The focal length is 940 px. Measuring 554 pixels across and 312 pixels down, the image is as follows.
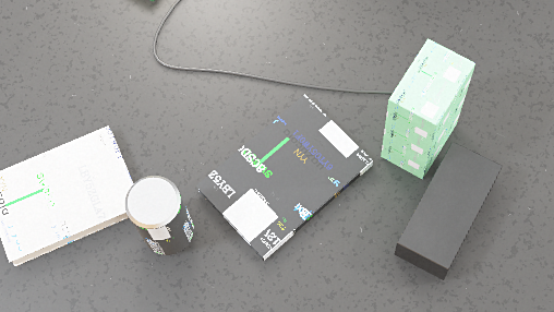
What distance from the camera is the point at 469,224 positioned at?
44.75 inches

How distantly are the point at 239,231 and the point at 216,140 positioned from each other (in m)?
0.138

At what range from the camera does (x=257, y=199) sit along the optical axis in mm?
1203

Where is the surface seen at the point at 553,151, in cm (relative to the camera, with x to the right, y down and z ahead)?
(36.0, -0.6, 122.3)

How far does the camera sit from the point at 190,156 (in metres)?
1.247

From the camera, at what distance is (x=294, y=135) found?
123.3cm

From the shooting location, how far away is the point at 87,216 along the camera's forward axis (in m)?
1.200

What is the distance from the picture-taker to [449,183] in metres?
1.157

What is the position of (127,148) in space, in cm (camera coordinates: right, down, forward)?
(-20.1, -0.9, 125.6)

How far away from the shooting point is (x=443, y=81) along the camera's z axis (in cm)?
107.4

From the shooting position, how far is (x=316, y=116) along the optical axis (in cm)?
124.2

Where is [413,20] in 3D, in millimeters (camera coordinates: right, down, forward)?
(190, -188, 1305)

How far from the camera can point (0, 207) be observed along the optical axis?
1211mm
